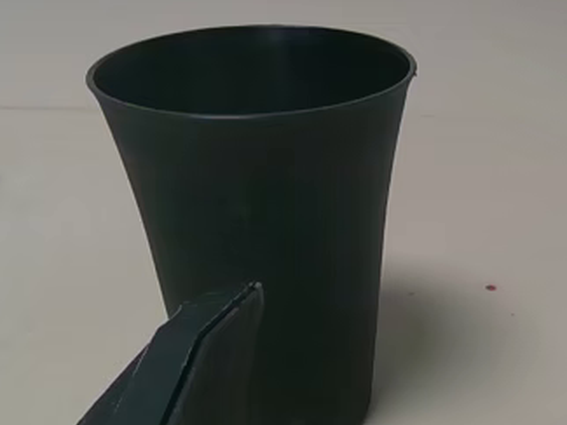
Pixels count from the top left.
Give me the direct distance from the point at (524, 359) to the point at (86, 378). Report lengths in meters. It's about 0.162 m.
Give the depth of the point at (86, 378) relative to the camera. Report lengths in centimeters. It's roughly 25.5 cm from the lens.
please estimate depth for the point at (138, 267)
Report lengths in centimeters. About 32.2 cm from the camera.
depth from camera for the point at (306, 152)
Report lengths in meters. It's roughly 0.158 m from the lens.
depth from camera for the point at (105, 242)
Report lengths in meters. Its depth is about 0.343 m.
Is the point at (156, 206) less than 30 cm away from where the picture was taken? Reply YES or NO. YES
